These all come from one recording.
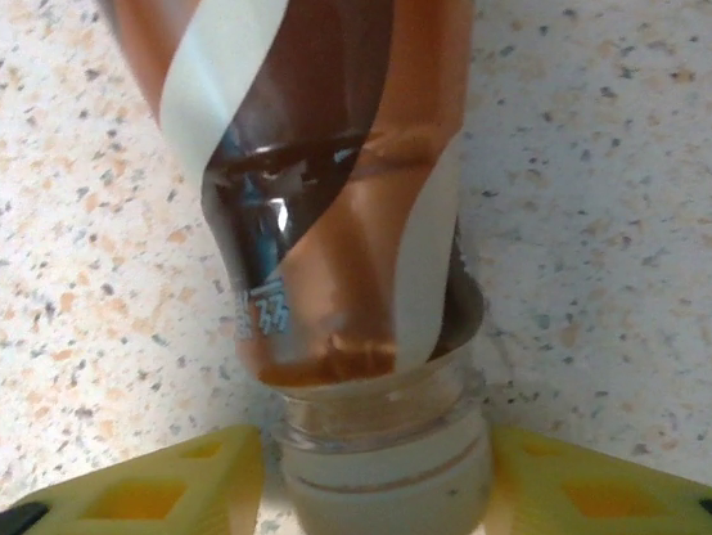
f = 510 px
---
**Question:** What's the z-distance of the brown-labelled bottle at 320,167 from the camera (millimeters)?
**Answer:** 59 millimeters

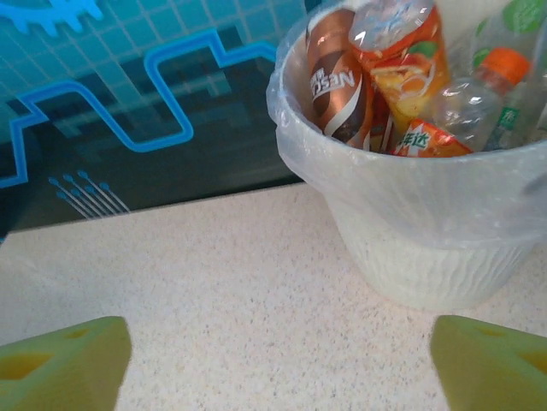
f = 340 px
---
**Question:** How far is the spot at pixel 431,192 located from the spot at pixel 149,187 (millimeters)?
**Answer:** 568 millimeters

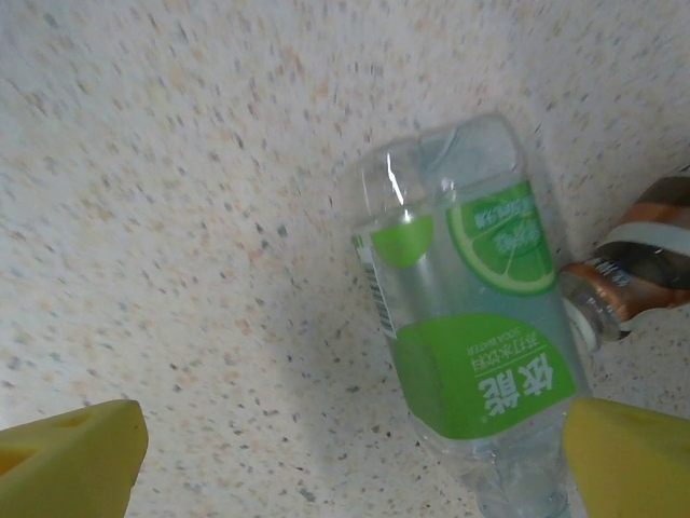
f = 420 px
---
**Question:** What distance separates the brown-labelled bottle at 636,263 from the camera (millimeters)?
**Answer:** 167 millimeters

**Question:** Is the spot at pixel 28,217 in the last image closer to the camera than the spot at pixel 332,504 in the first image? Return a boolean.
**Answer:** False

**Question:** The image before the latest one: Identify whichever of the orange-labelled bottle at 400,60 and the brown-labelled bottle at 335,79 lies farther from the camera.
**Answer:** The brown-labelled bottle

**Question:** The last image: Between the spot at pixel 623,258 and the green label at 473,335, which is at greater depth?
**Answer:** The spot at pixel 623,258

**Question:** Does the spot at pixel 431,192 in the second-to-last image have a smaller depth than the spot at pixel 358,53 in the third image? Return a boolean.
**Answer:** False

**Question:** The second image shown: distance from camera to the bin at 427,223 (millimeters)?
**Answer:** 230 millimeters

